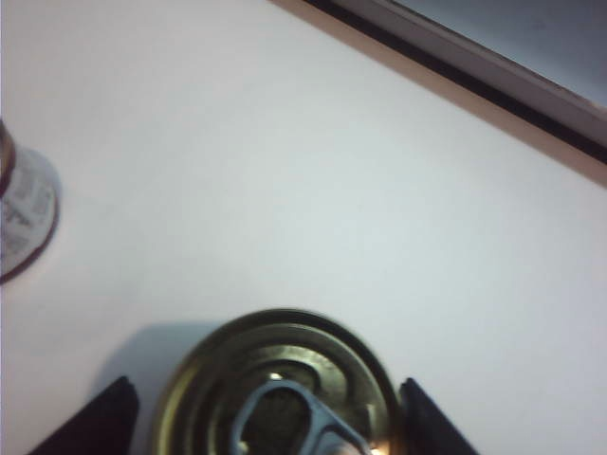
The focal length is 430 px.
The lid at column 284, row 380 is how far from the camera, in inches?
Estimated at 3.8 in.
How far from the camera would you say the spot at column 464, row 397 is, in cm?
It's about 13.1 cm away.
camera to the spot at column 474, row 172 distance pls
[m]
Depth: 0.170 m.
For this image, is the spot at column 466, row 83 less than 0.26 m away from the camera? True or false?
true
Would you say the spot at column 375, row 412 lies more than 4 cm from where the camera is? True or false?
true
